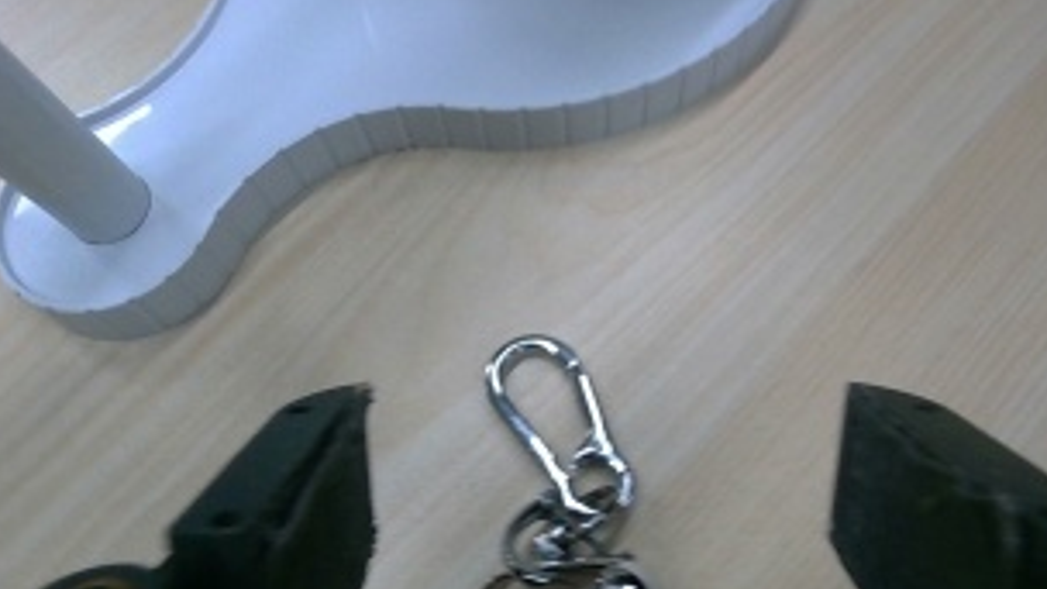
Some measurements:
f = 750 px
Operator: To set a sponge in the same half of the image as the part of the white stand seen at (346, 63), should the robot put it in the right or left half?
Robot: left
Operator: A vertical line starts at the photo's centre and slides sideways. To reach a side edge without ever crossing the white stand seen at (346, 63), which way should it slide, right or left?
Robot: right
